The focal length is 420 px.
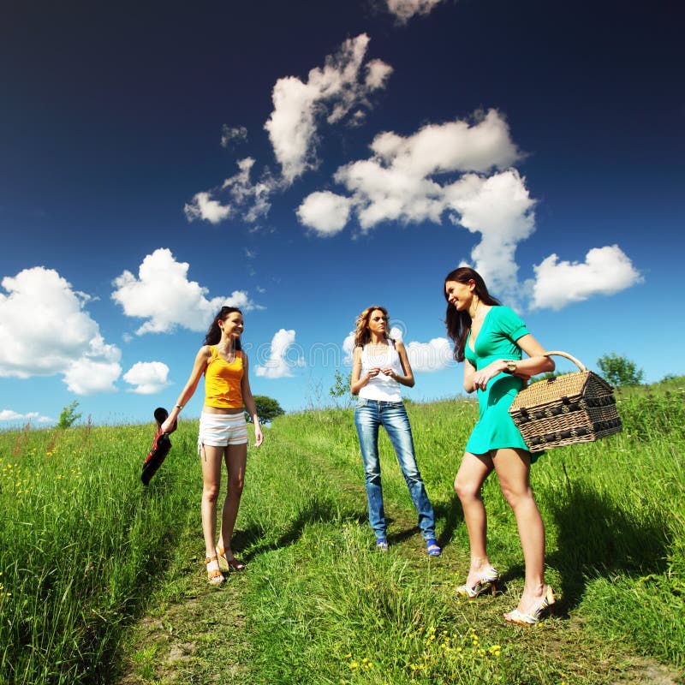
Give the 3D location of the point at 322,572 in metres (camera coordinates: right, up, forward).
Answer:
(-0.17, -1.92, 3.50)

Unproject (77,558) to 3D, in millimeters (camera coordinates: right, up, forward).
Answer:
(-2298, -1874, 3643)

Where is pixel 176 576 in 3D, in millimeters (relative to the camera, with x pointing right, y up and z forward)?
(-1580, -2234, 4008)

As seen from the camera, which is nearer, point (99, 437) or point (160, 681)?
point (160, 681)

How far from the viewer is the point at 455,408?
1228 centimetres

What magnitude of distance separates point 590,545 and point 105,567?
422cm

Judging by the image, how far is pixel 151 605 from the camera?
3.51 metres

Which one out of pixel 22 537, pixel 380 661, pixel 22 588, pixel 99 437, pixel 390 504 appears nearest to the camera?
pixel 380 661

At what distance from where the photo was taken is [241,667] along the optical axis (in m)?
2.71

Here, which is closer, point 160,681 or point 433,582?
point 160,681

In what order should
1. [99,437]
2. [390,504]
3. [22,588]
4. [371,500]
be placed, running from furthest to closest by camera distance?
[99,437], [390,504], [371,500], [22,588]

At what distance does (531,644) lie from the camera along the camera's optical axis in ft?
8.79

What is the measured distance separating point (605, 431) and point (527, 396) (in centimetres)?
52

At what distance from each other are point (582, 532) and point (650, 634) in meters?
1.20

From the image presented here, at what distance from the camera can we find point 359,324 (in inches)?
196

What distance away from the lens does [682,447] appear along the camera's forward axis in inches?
183

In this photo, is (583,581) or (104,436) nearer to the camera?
(583,581)

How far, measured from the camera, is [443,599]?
122 inches

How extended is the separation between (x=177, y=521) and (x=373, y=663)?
3.77 metres

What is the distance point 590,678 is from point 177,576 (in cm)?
341

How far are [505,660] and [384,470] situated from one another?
4843 millimetres

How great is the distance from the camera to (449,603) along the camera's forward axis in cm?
315

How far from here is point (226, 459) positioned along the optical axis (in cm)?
439
